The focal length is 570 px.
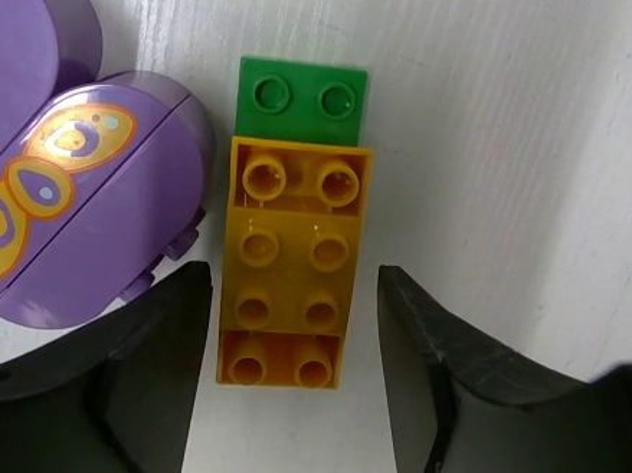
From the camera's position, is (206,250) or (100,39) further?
(206,250)

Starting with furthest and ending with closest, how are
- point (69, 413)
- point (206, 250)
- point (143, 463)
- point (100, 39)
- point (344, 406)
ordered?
point (344, 406) > point (206, 250) > point (100, 39) > point (143, 463) > point (69, 413)

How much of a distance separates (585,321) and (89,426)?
0.519 ft

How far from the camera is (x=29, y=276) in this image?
0.126m

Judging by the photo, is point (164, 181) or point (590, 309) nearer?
point (164, 181)

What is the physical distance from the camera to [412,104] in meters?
0.151

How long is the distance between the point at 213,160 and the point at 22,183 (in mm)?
43

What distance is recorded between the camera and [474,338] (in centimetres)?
9.5

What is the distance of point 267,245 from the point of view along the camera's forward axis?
5.21 inches

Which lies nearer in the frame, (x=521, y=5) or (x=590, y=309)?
(x=521, y=5)

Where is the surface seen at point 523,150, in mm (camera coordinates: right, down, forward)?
(58, -24, 158)

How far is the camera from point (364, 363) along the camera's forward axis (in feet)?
0.585

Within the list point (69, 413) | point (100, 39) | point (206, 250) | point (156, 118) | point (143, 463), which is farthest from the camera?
point (206, 250)

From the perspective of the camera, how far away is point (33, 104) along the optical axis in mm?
113

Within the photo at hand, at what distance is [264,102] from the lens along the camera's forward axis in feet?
0.449

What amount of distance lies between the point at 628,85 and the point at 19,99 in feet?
0.500

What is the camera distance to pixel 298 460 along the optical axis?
19.0 centimetres

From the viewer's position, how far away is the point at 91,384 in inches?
2.90

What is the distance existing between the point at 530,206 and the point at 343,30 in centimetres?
7.4

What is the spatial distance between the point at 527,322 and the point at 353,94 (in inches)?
3.71

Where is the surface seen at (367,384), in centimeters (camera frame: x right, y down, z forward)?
(1.6, 4.7, 18.1)

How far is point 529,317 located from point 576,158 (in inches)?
2.01

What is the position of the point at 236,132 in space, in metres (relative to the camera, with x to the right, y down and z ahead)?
(-0.019, -0.025, 0.137)
